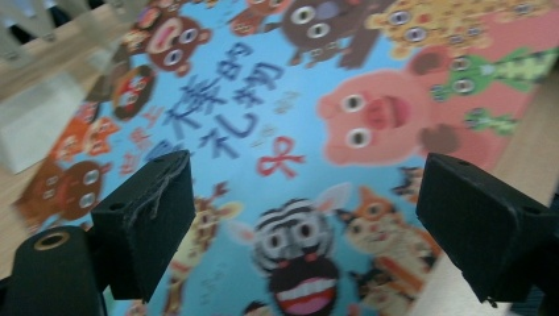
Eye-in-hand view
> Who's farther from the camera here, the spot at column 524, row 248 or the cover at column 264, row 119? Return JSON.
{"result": "cover at column 264, row 119"}
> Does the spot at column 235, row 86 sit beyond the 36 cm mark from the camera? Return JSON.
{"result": false}
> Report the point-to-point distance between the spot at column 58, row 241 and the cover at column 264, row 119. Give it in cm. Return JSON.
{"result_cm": 11.5}
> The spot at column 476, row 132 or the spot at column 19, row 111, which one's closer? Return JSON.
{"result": "spot at column 476, row 132"}
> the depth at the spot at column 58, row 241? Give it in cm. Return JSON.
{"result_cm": 6.1}
